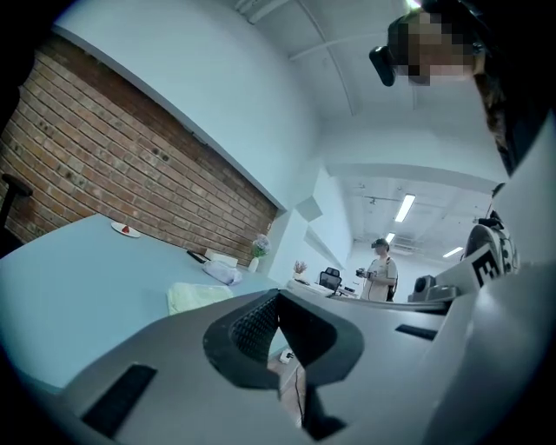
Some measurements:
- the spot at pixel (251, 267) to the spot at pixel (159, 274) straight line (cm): 75.6
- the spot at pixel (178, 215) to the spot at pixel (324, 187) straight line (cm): 145.7
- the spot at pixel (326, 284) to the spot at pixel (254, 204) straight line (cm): 265.0
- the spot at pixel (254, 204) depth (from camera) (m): 1.171
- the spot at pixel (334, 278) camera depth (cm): 276.8
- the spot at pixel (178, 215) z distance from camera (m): 0.695
